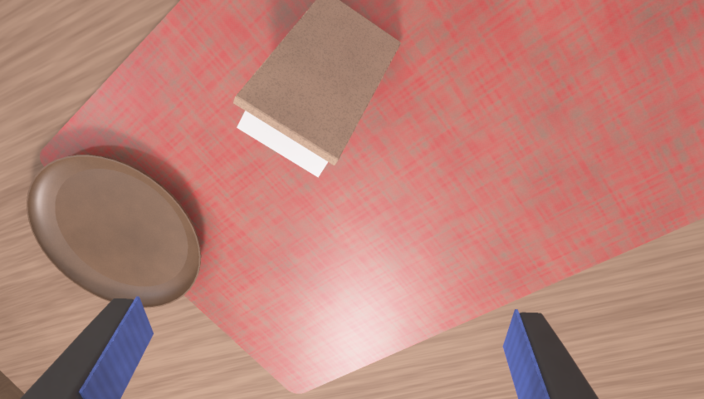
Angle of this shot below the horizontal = 61°
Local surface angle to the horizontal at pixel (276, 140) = 0°
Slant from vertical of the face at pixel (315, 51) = 27°
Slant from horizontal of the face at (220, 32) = 0°
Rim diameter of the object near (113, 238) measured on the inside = 128 millimeters
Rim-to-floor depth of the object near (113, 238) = 9 millimeters
